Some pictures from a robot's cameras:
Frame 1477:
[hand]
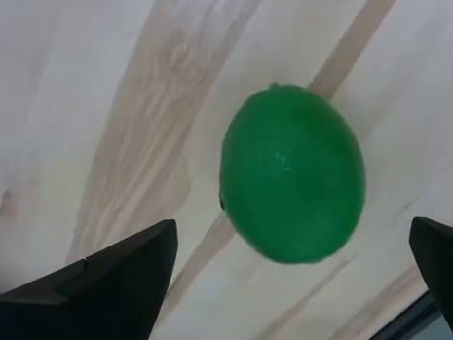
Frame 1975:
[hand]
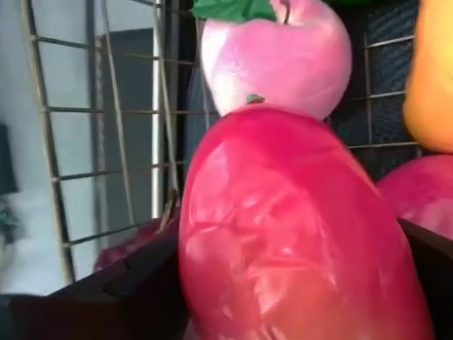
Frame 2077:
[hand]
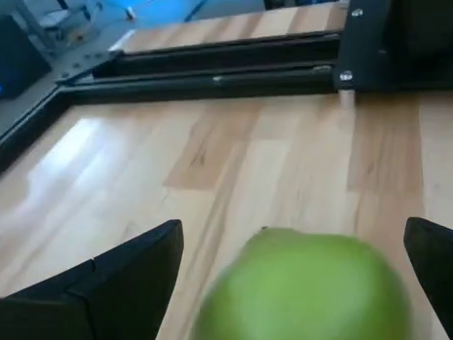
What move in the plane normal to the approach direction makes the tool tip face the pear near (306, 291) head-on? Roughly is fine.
Right: 0 cm, down: 1 cm

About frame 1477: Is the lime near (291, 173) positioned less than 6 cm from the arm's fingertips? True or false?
True

